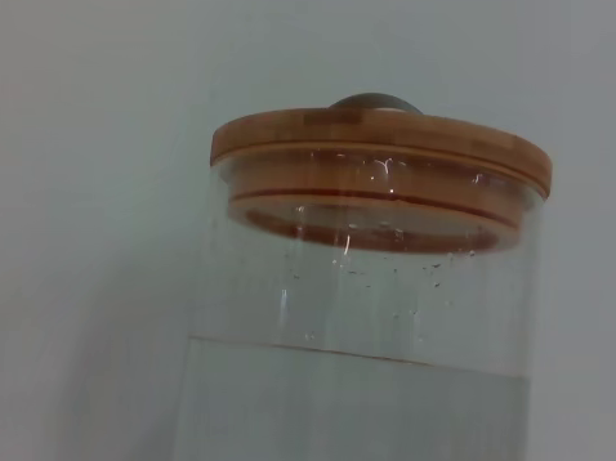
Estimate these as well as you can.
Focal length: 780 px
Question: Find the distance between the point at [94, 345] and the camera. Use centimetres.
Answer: 41.1

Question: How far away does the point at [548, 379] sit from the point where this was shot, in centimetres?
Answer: 54.2

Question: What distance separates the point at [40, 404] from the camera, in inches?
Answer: 15.7

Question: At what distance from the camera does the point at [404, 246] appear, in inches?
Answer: 12.8

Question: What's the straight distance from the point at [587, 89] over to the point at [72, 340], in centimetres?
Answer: 36.3

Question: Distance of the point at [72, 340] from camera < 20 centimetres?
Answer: No

